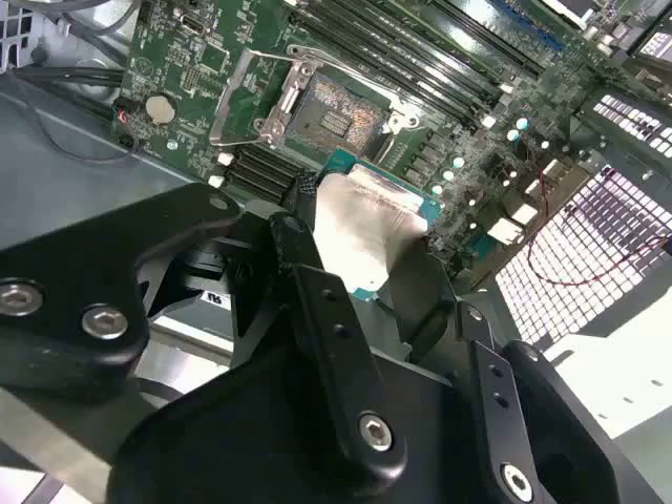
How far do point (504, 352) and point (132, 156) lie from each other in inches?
11.49

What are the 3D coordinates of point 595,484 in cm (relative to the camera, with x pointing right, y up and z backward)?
(5.3, -4.7, -8.3)

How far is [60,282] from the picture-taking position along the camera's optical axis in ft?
0.209

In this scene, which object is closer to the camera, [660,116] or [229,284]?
[229,284]

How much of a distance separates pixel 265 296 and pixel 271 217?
0.083 ft

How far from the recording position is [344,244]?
145mm

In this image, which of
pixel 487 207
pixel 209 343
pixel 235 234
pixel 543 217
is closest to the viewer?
pixel 235 234

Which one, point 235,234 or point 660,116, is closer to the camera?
point 235,234

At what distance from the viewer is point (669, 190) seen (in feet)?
0.732

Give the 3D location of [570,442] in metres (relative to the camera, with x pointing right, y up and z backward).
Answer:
(0.052, -0.043, -0.091)

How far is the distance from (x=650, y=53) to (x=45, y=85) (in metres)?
0.404

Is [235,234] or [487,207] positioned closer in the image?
[235,234]

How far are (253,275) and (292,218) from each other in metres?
0.020

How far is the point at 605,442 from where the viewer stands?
0.294ft

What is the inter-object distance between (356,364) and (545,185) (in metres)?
0.284

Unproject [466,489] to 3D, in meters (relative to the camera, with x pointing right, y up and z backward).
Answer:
(0.022, -0.039, -0.068)

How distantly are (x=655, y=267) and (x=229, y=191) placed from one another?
27.9 cm

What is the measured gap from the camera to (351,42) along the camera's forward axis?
26.5 centimetres

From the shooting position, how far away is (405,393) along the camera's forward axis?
0.268ft

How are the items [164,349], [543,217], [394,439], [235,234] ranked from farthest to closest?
[164,349], [543,217], [235,234], [394,439]

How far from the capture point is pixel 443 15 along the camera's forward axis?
0.832 ft

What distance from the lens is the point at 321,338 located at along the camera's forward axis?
2.95 inches

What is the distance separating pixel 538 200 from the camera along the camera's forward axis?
310 mm
